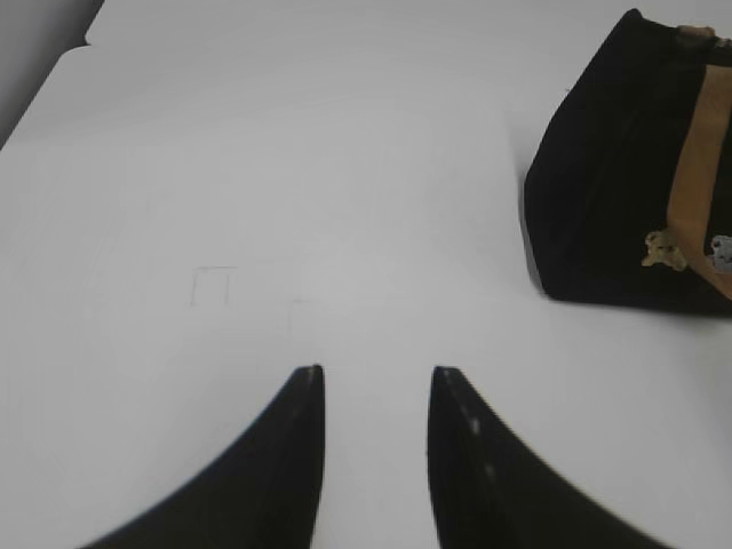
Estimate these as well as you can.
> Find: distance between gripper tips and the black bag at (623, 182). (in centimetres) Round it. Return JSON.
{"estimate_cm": 28}
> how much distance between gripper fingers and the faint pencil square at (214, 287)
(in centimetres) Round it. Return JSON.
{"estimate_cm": 33}
